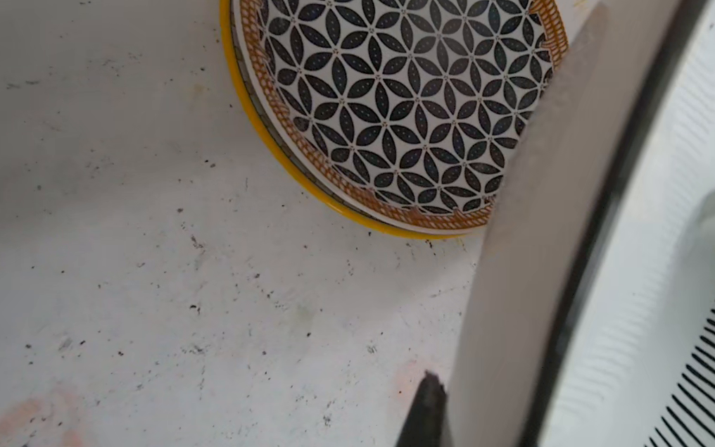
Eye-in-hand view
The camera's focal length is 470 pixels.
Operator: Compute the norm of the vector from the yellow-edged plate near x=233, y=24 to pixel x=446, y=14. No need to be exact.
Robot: 0.14 m
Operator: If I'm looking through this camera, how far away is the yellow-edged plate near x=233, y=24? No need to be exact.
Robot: 0.21 m
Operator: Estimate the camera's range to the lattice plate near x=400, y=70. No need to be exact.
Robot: 0.27 m
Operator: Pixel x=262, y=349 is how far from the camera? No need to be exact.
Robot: 0.25 m
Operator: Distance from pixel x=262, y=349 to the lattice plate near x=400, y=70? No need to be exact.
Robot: 0.15 m
